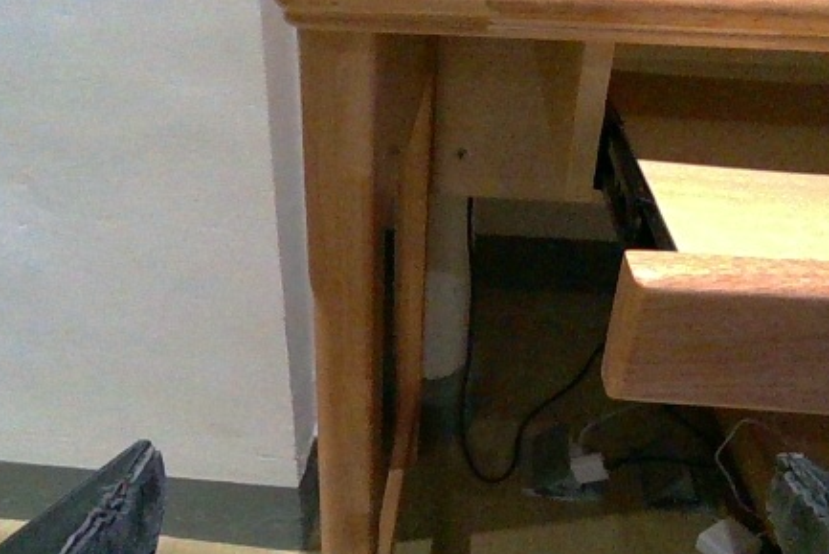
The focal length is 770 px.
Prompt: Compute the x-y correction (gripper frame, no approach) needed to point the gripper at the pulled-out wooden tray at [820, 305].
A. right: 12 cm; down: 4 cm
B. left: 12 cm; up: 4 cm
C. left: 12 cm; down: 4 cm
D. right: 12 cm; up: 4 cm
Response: A

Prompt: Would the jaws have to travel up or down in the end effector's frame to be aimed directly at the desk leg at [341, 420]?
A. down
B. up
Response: A

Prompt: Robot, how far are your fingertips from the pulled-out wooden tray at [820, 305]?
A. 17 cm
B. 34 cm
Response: A

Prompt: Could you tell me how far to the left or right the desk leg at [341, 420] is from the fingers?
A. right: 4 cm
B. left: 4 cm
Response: B

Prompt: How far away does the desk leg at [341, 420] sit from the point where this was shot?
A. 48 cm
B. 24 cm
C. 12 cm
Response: A

